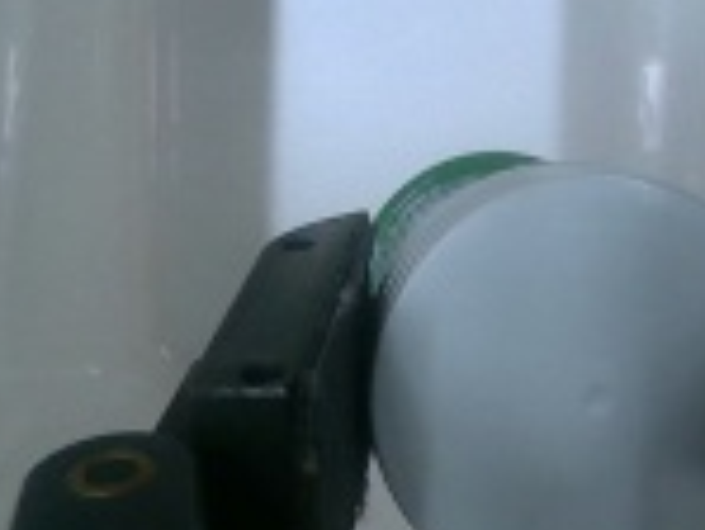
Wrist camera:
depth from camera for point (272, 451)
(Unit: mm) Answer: About 74 mm.
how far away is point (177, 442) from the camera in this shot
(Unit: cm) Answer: Estimated at 7.5 cm.
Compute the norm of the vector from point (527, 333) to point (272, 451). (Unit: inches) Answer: ~1.0 in
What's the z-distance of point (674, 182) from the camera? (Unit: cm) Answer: Maybe 27.4 cm.
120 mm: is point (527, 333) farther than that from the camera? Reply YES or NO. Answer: NO
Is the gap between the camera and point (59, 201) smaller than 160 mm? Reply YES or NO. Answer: NO
